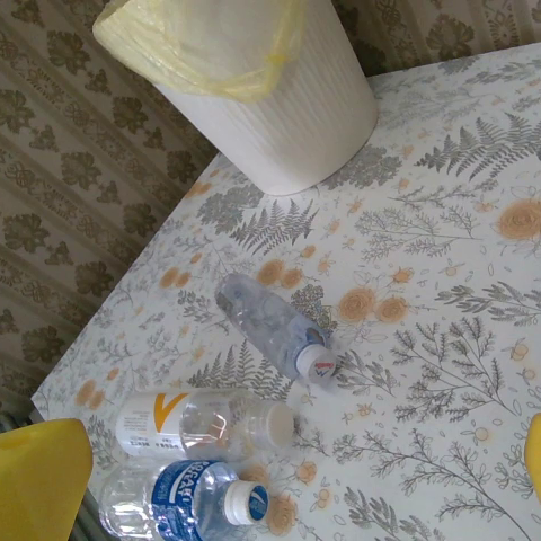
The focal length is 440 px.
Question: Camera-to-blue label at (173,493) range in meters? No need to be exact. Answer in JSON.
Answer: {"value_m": 0.34}

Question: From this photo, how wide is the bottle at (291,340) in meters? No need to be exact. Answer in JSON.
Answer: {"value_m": 0.05}

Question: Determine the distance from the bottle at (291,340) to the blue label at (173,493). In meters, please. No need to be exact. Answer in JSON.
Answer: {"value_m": 0.16}

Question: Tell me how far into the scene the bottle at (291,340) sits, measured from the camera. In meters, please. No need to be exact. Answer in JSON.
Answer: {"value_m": 0.40}

